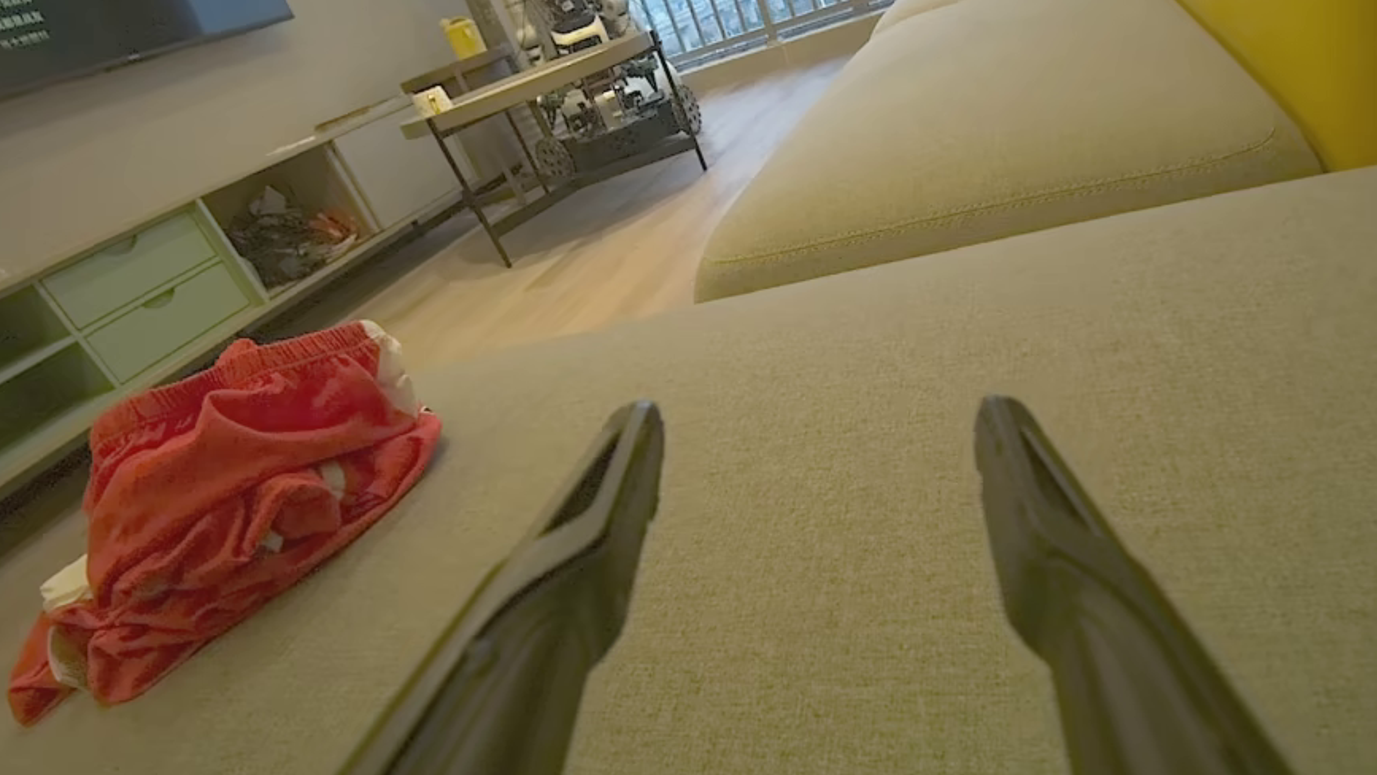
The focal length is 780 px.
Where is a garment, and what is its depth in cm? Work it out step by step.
Pixel: (226, 483)
Opposite edges: (117, 405), (261, 607)
Size in pixels = sqrt((261 - 117)^2 + (607 - 405)^2) = 248 px
Physical size: about 12.2 cm
Distance = focal length * physical size / size in pixels = 780 * 12.2 / 248 = 38.4 cm
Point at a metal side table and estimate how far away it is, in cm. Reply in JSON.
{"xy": [548, 80], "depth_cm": 211.0}
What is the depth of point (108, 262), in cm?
187.3
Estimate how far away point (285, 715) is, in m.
0.32
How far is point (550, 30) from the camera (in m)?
2.98
